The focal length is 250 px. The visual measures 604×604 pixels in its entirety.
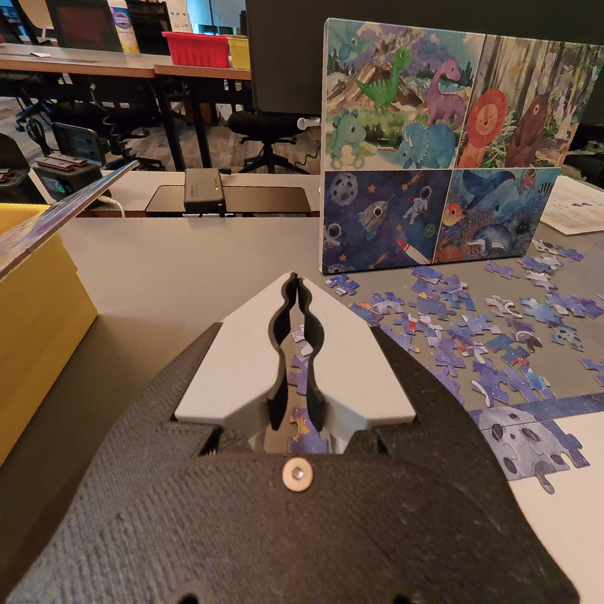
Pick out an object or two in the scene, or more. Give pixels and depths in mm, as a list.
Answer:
- open yellow box (32, 327): 170 mm
- upright puzzle box (441, 147): 269 mm
- grey table (196, 277): 288 mm
- white board (572, 522): 156 mm

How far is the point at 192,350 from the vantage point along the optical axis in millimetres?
84

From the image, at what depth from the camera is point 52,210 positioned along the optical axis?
0.125 m

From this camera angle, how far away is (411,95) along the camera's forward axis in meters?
0.242

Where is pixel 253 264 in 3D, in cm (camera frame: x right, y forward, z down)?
(-5.9, 31.2, -4.6)

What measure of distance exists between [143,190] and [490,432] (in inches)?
21.81

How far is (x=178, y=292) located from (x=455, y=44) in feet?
1.164

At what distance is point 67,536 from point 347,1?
1.216 feet

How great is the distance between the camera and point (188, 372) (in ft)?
0.250

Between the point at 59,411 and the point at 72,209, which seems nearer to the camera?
the point at 72,209

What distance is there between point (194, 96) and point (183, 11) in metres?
2.531

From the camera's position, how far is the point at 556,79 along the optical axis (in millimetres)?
263

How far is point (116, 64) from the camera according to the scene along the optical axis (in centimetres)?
118.2

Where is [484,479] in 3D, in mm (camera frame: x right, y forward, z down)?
(38, 53, 37)

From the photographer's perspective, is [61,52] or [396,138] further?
[61,52]

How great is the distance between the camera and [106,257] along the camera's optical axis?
0.987 ft

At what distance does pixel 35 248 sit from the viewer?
0.086 meters

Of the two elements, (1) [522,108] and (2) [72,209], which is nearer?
(2) [72,209]
